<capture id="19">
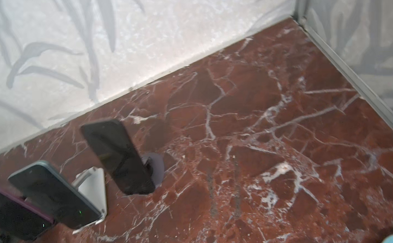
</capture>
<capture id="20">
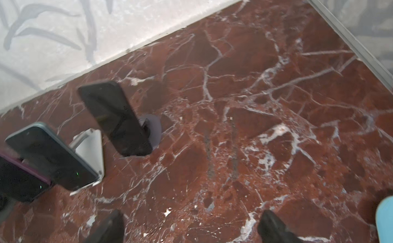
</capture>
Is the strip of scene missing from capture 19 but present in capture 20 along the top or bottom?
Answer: bottom
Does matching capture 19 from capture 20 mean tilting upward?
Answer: yes
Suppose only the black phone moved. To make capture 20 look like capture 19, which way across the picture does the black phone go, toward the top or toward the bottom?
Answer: toward the bottom
